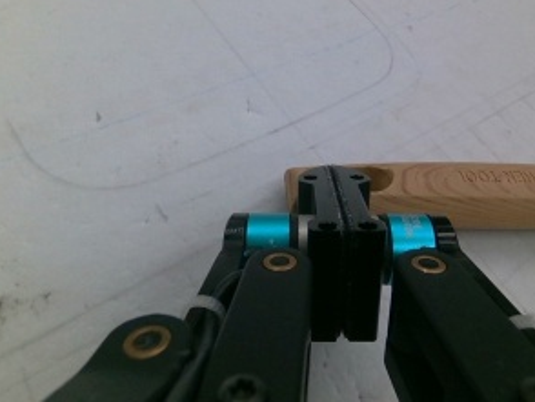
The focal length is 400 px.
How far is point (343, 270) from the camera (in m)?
0.074
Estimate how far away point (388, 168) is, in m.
0.111
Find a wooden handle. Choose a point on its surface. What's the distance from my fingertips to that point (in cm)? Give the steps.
Where the fingertips would meet: pixel (326, 209), depth ≈ 11.4 cm
Wooden handle: pixel (492, 197), depth ≈ 12.1 cm
Forward = object depth - fingertip depth = 12.1 - 11.4 = 0.7 cm
Right of the fingertips ≈ 5.1 cm
Down from the fingertips ≈ -0.3 cm
Straight-line distance = √(forward² + right² + down²) = √(0.7² + 5.1² + (-0.3)²) = 5.2 cm
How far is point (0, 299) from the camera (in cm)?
9.1
